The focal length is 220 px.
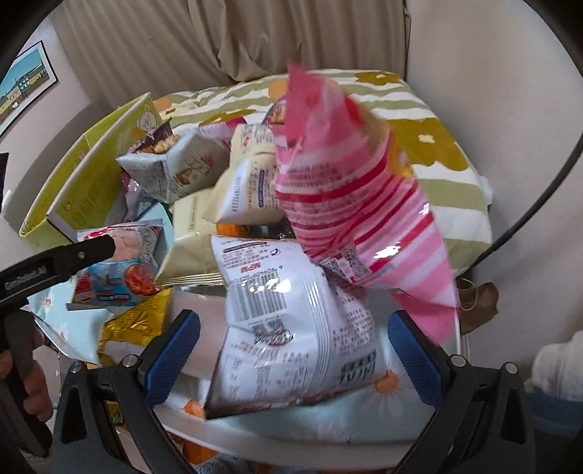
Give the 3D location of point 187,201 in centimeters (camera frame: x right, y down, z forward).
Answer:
(-9.2, -4.1, 17.9)

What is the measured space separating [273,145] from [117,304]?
0.191 metres

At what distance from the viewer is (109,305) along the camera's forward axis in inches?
5.84

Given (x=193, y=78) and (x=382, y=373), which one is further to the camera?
(x=193, y=78)

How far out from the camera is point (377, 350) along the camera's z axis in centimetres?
11.7

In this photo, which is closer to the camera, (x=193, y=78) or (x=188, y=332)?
(x=188, y=332)

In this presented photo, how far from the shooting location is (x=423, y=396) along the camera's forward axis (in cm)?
6.6

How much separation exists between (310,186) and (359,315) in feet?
0.238

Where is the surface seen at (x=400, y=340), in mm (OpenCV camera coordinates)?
(55, 46, 96)

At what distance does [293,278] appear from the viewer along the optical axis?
0.110m

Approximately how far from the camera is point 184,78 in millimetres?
1036

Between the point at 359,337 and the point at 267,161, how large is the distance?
12.3 centimetres

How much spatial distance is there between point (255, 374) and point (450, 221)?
1.647ft

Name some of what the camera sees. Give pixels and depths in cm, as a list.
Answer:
- pink striped bag (349,203): 8.2 cm
- white bag (291,321): 10.3 cm

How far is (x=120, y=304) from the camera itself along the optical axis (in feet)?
0.508

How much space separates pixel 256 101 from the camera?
0.767m

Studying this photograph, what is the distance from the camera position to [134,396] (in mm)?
46

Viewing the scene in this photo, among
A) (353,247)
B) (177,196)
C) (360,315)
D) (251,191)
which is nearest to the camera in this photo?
(353,247)
